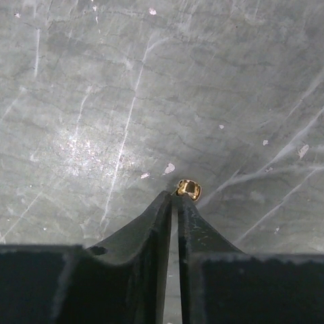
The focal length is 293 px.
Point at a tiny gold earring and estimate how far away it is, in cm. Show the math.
Pixel: (188, 190)
Edge pixels: (177, 184), (200, 193)
Span in pixels = sqrt((200 - 177)^2 + (193 - 184)^2) = 25 px
Actual span ≈ 1.3 cm
Depth = focal length * actual span / span in pixels = 293 * 1.3 / 25 = 15.2 cm
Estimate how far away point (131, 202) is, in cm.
15.4
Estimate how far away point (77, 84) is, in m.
0.136
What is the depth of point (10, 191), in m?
0.153
